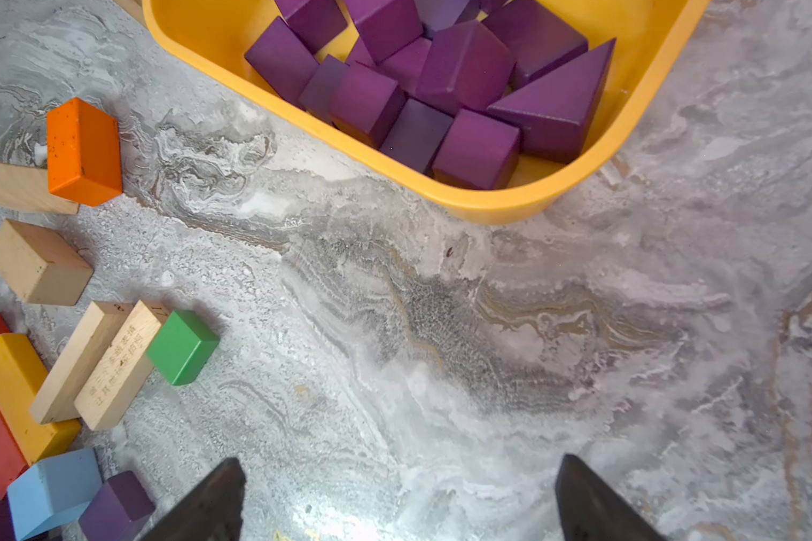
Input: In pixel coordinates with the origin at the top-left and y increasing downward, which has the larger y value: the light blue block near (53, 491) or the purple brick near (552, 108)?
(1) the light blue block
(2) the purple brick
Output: 1
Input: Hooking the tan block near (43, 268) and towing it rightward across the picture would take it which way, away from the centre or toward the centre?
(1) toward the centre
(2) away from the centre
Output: 1
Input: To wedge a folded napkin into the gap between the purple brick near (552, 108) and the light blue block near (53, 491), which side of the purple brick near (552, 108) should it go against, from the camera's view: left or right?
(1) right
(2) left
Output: 2
